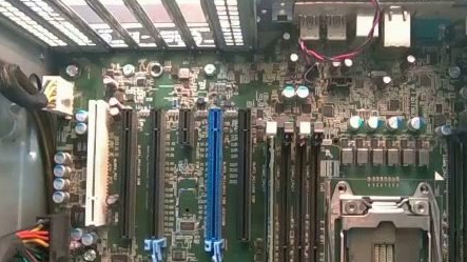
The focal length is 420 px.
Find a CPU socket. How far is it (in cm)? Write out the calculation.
Position in the image: (382, 247)
Edge pixels: (326, 257), (435, 257)
Apparent size = 435 - 326 = 109 px
Actual size ≈ 7.5 cm
Depth = focal length · actual size / apparent size = 420 · 7.5 / 109 = 28.9 cm
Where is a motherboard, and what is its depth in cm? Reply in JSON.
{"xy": [272, 186], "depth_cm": 28.4}
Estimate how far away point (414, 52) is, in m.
0.29
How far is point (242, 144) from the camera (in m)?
0.28
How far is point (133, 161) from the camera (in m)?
0.29
